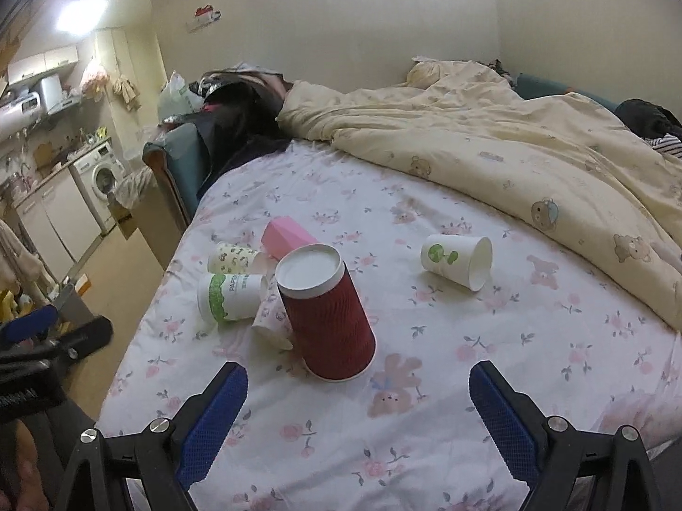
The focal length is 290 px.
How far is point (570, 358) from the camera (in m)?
0.25
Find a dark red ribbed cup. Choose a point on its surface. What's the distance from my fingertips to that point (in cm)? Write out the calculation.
Where the fingertips would meet: pixel (360, 364), depth ≈ 12.9 cm
Dark red ribbed cup: pixel (334, 335), depth ≈ 25.4 cm
Forward = object depth - fingertip depth = 25.4 - 12.9 = 12.5 cm
Right of the fingertips ≈ -2.2 cm
Down from the fingertips ≈ 0.9 cm
Straight-line distance = √(forward² + right² + down²) = √(12.5² + (-2.2)² + 0.9²) = 12.7 cm
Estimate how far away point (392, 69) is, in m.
1.31
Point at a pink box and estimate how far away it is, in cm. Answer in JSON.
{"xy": [284, 235], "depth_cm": 40.9}
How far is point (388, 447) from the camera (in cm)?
22.5
